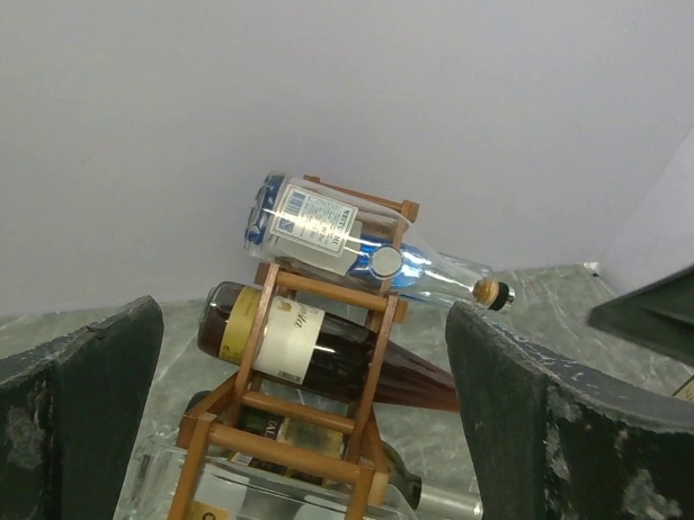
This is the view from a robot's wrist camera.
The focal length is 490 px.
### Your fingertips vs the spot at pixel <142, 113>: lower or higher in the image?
Lower

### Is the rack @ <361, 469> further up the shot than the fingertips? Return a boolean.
False

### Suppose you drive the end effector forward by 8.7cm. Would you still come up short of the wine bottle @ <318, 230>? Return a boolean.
True

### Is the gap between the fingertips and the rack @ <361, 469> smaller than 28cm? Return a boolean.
True

